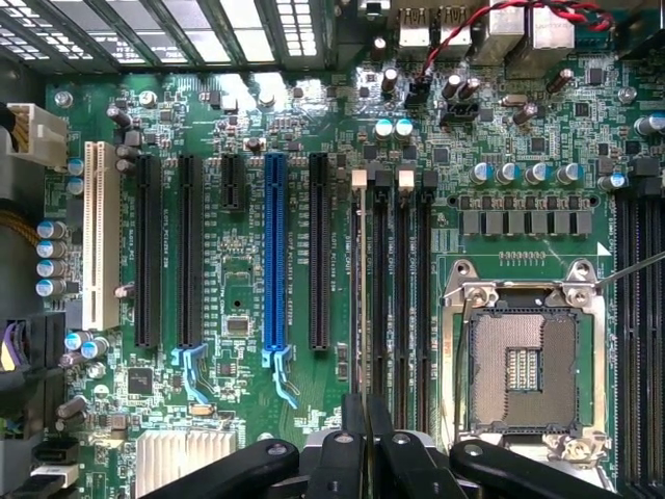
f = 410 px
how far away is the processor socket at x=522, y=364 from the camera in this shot 19.1 cm.
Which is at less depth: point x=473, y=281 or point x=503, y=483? Point x=503, y=483.
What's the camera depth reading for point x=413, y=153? 19.6 cm.
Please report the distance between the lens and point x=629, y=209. 19.0 cm.
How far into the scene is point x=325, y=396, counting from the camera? 19.4 cm.
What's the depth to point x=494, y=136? 19.4 cm.
